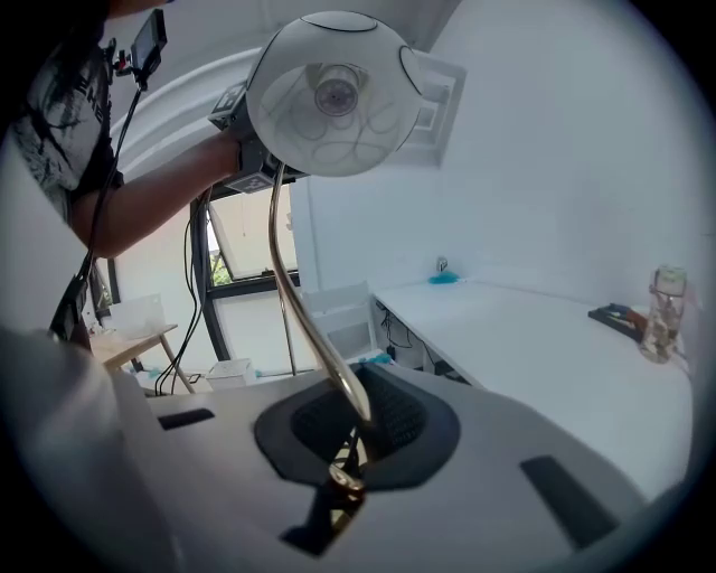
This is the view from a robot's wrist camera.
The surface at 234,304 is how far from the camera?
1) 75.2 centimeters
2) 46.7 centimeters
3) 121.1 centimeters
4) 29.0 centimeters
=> 3) 121.1 centimeters
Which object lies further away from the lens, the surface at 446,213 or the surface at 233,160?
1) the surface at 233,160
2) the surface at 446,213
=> 2) the surface at 446,213
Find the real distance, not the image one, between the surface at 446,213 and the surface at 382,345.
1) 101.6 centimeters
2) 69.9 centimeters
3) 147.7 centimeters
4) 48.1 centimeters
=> 1) 101.6 centimeters
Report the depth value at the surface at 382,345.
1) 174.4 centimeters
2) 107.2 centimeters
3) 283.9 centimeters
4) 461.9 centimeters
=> 2) 107.2 centimeters
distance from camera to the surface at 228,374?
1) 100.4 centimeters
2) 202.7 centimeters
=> 1) 100.4 centimeters
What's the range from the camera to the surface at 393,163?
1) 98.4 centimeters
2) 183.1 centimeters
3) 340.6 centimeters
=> 1) 98.4 centimeters
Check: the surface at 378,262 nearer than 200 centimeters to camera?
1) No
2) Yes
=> 2) Yes
